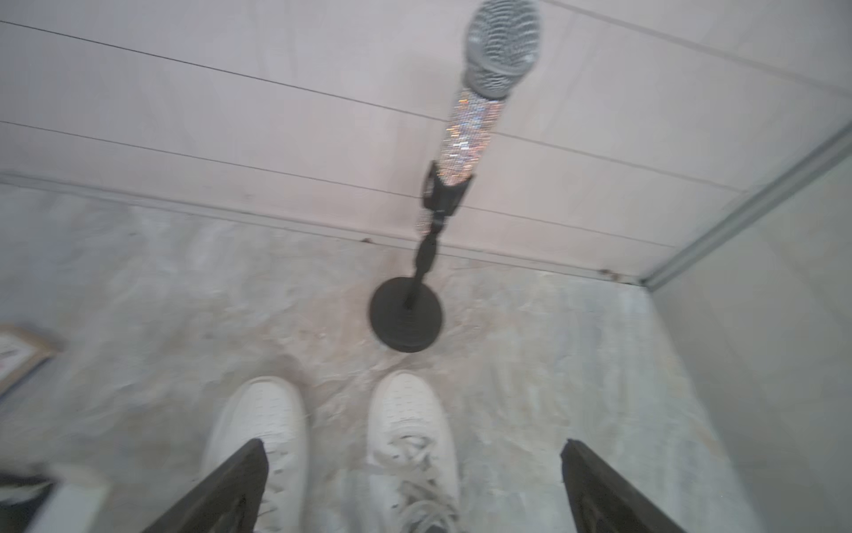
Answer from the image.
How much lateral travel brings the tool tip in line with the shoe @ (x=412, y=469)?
left 0.1 cm

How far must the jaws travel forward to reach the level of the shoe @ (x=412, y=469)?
12.6 cm

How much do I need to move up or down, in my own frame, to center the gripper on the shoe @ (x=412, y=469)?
down 19.9 cm

